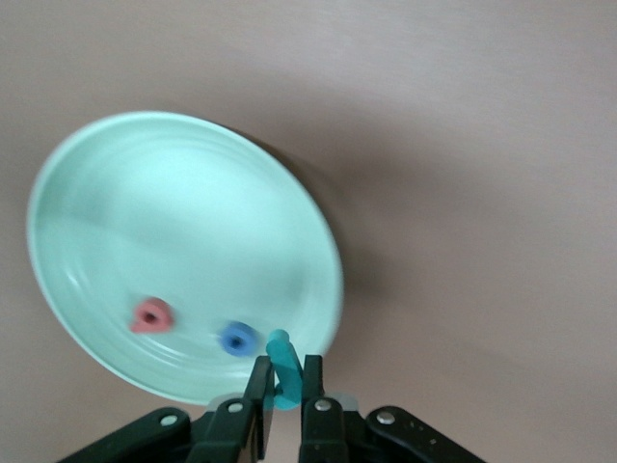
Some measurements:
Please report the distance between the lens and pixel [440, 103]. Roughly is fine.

The camera is 20 cm from pixel [440, 103].

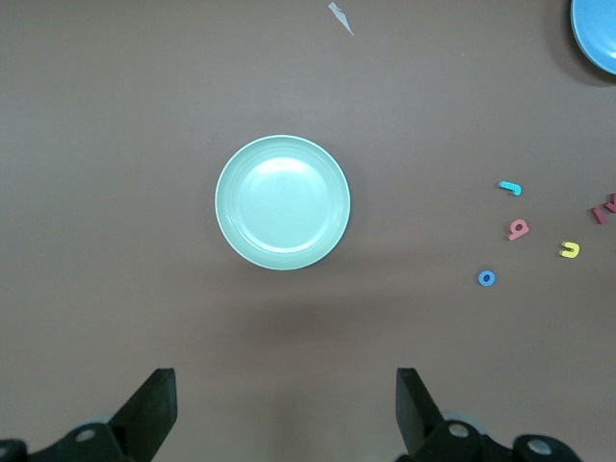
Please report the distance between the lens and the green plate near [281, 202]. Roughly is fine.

The camera is 57 cm from the green plate near [281, 202].

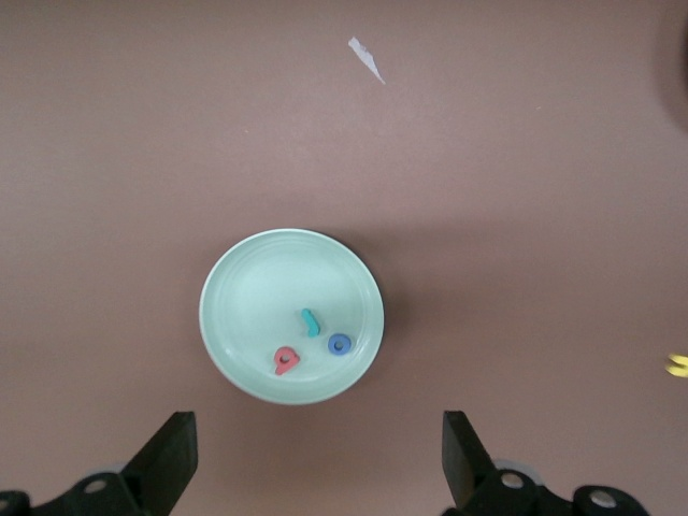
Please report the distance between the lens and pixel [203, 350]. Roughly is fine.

The camera is 48 cm from pixel [203, 350].

